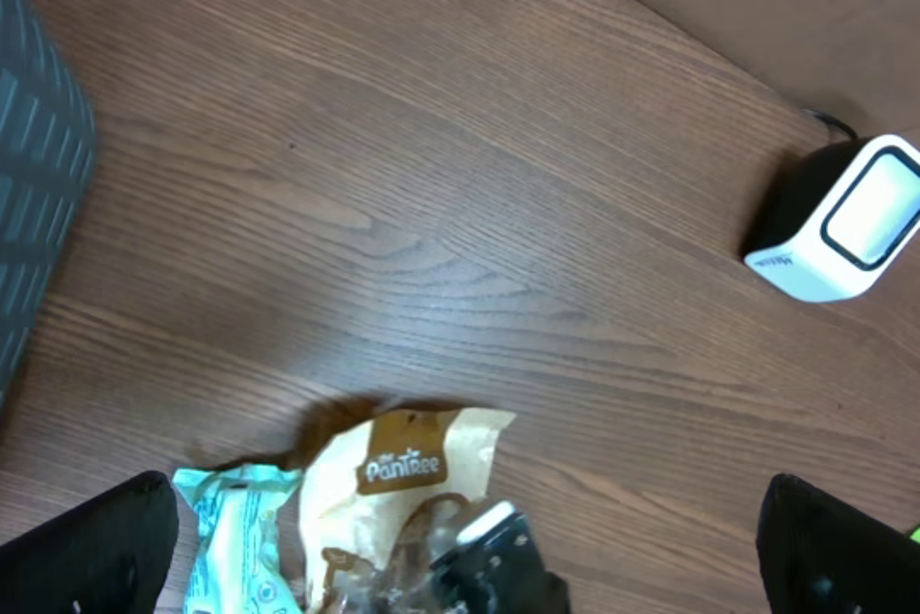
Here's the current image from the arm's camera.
Align with the teal packet at [235, 497]: left or right? Answer: left
how much further does the gripper need to advance to be level with the teal packet at [235, 497] Answer: 18.4 cm
